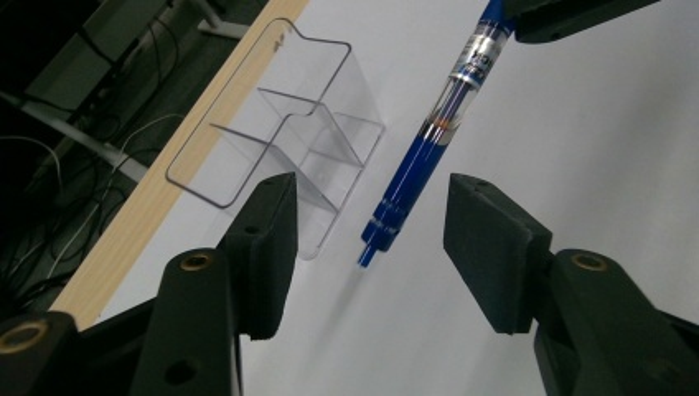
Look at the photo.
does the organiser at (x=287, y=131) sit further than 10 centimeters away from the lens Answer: Yes
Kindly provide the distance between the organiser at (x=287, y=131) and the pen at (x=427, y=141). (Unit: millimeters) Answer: The distance is about 99 millimeters.
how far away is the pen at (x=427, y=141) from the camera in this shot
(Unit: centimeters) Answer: Roughly 12.5 centimeters from the viewpoint.
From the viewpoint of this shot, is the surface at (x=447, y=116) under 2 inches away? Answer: No
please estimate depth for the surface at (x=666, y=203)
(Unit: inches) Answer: 8.1 inches or so.
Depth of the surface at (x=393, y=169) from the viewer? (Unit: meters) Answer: 0.278 meters, roughly.
